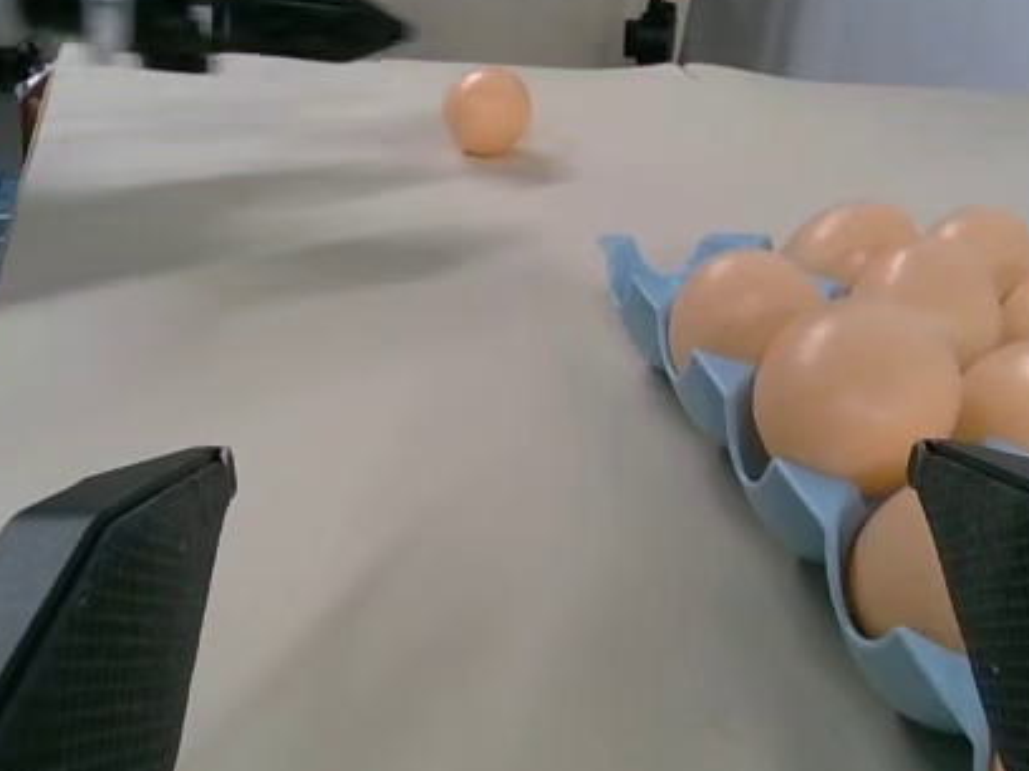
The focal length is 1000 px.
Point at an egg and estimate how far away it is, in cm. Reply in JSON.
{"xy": [858, 381], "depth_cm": 20.1}
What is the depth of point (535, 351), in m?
0.304
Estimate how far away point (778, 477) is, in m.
0.203
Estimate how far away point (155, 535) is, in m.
0.083
